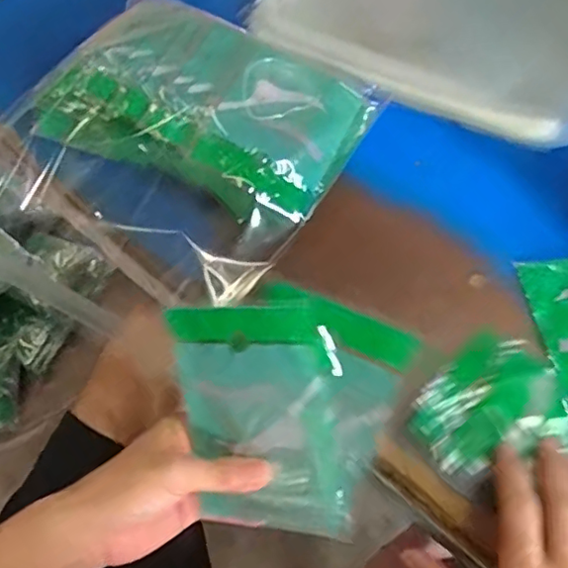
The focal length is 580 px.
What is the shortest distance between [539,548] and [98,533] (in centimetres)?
26.4

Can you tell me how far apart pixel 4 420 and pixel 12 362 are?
0.112 meters

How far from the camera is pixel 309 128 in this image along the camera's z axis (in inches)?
19.08

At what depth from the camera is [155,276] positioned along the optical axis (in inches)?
19.54

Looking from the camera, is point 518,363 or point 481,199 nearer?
point 518,363

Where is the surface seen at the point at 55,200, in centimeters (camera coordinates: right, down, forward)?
(-18.6, -6.8, 47.7)

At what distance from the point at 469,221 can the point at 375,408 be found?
0.210 m

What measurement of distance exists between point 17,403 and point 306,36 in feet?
3.044

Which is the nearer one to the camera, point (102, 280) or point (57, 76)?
point (57, 76)

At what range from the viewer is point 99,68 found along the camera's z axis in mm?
479

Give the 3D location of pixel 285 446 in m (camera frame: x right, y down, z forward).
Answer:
(0.001, 0.105, 0.376)

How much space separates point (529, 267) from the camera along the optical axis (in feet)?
1.517

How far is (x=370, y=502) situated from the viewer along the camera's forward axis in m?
1.049

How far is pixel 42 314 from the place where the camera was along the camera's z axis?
3.928 feet

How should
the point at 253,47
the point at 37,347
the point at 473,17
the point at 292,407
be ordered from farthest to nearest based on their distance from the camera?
1. the point at 37,347
2. the point at 473,17
3. the point at 253,47
4. the point at 292,407

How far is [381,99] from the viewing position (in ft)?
1.727

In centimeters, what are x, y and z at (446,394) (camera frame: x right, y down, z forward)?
(11.5, 7.8, 41.3)

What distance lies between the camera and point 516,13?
2.544ft

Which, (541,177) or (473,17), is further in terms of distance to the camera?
(473,17)

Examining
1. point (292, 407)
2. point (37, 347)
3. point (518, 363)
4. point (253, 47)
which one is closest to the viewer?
point (292, 407)

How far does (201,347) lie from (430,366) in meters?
0.169

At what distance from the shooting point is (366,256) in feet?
1.543

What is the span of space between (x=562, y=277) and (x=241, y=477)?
0.288m
